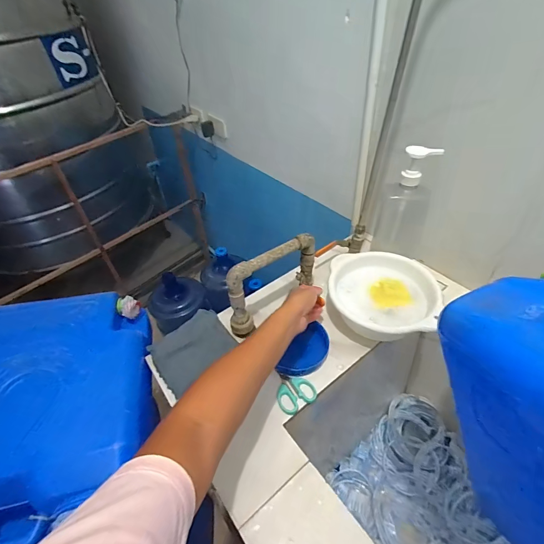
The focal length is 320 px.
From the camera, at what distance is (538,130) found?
505 millimetres

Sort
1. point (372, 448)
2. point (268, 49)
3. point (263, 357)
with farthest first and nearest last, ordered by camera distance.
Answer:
point (268, 49) > point (372, 448) > point (263, 357)

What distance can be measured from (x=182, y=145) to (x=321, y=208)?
950mm

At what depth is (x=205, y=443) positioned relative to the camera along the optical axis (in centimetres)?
31.0

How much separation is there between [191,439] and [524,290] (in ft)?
1.188

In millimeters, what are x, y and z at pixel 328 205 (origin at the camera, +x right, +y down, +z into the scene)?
(186, -218, 1036)

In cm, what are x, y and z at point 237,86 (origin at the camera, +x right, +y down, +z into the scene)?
(-13.0, -70.6, 121.0)

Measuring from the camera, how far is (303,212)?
45.70 inches

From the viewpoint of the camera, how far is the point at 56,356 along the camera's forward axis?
0.554 meters

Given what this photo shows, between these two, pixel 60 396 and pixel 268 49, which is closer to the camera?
pixel 60 396

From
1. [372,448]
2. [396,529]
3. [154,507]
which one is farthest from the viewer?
[372,448]

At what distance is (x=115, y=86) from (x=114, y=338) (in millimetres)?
1994

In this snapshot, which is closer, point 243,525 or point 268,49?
point 243,525

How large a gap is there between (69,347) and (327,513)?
501 mm

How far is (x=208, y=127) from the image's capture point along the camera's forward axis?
1339 millimetres

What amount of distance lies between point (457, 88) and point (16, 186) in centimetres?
176.7

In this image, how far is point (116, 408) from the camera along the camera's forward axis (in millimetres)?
566

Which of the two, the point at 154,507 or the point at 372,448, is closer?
the point at 154,507

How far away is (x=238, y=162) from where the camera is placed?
4.444 ft

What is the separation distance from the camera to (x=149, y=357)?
619mm

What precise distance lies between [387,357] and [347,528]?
0.534 m

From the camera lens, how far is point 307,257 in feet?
2.082

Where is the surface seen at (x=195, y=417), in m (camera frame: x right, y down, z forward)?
(-0.078, 0.148, 0.323)
